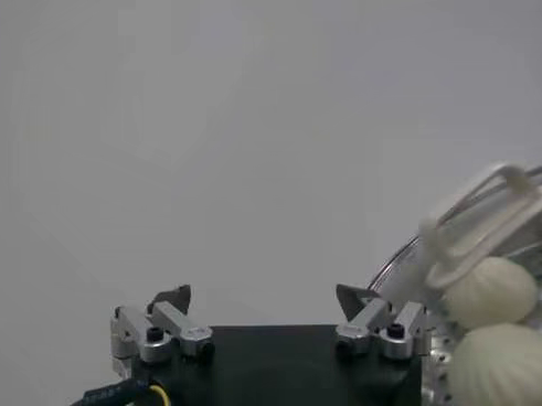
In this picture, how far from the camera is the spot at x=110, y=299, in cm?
57.6 cm.
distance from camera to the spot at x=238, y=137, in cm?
60.6 cm.
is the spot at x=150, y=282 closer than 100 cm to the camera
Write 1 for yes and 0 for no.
1
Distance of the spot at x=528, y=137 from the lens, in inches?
25.7 in.
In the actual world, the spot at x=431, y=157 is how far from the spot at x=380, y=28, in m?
0.237 m.
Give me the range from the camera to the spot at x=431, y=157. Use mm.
639 mm.
